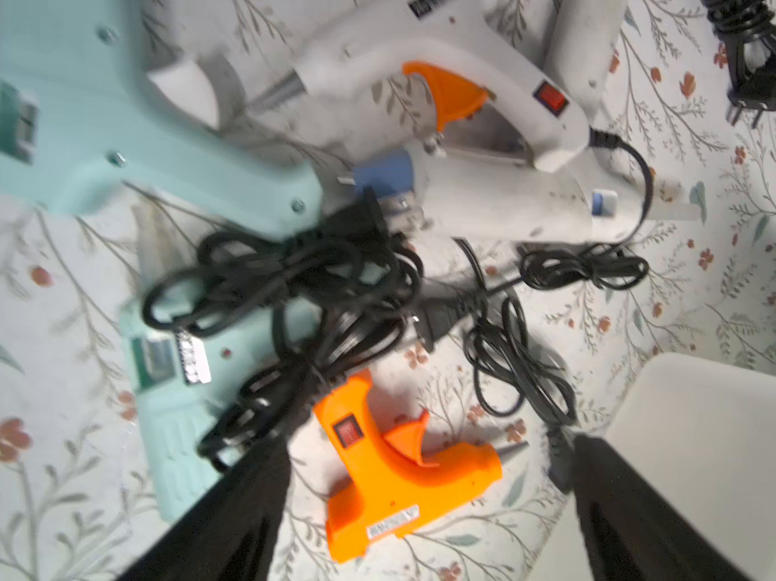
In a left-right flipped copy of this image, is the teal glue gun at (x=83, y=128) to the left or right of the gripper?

right

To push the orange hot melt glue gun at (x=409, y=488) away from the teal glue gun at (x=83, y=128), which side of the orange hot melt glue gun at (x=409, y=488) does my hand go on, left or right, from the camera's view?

left

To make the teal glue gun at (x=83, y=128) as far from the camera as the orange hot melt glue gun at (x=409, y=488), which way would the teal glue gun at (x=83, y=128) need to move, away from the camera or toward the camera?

away from the camera

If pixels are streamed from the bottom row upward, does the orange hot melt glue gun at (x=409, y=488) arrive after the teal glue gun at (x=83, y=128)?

no

